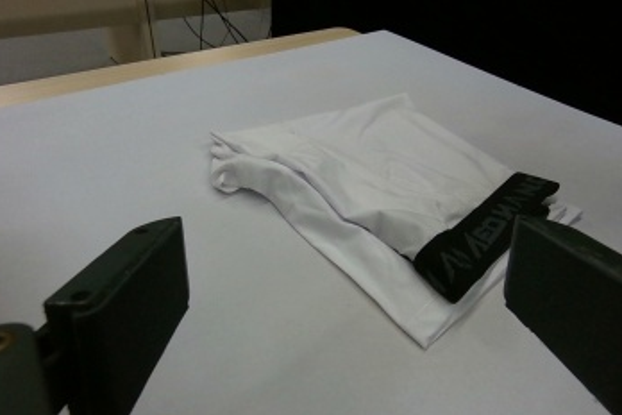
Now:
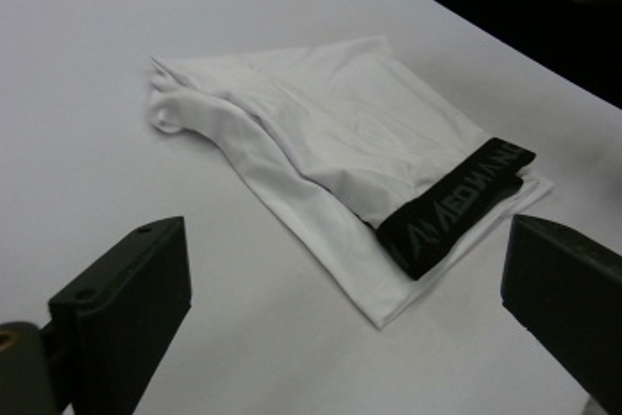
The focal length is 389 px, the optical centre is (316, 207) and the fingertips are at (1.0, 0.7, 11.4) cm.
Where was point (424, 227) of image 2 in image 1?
[456, 255]
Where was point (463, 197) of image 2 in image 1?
[492, 227]
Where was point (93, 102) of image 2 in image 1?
[166, 173]
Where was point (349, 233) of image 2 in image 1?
[389, 265]
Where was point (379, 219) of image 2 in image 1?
[415, 250]
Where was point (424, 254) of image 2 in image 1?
[459, 279]
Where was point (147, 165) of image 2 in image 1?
[212, 220]
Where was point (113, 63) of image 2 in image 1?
[180, 140]
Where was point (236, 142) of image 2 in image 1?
[285, 195]
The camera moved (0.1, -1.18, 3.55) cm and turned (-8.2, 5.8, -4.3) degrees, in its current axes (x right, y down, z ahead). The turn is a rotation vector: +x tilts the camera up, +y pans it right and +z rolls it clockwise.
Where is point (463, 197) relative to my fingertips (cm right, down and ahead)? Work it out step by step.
In image 1: (492, 227)
Lens distortion: small
Without the rotation = (492, 227) rotated by (8.2, -5.8, 4.3) degrees = (447, 183)
Disparity in x = 447 - 463 = -16 px
Pixels from centre = 447 - 316 = 131 px
Depth = (focal length * move right - pixels from centre * move ahead) / disparity = (389 * 0.1 - 131 * 3.55) / (-16) = (38.9 - 465.05) / (-16) = -426.15 / (-16) = 26.6 cm
Right of the camera = (x - centre x) * depth / focal length = (463 - 316) * 26.6 / 389 = 10.1 cm
Down from the camera = (y - centre y) * depth / focal length = (197 - 207) * 26.6 / 389 = -0.7 cm
Offset = (right, down, depth) - fingertips = (10.1, -0.7, 26.6) - (1.0, 0.7, 11.4) = (9.1, -1.4, 15.2) cm
Between the fingers? no
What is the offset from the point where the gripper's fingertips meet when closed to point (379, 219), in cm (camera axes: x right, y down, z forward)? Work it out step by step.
In image 1: (415, 250)
Lens distortion: small
Without the rotation = (415, 250) rotated by (8.2, -5.8, 4.3) degrees = (372, 200)
Disparity in y = 200 - 219 = -19 px
Pixels from centre = 200 - 207 = -7 px
Depth = (focal length * move down - pixels from centre * move ahead) / disparity = (389 * (-1.18) - (-7) * 3.55) / (-19) = (-459.02 - (-24.85)) / (-19) = -434.17 / (-19) = 22.9 cm
Right of the camera = (x - centre x) * depth / focal length = (379 - 316) * 22.9 / 389 = 3.7 cm
Down from the camera = (y - centre y) * depth / focal length = (219 - 207) * 22.9 / 389 = 0.7 cm
Offset = (right, down, depth) - fingertips = (3.7, 0.7, 22.9) - (1.0, 0.7, 11.4) = (2.7, 0.0, 11.5) cm
Between the fingers? no
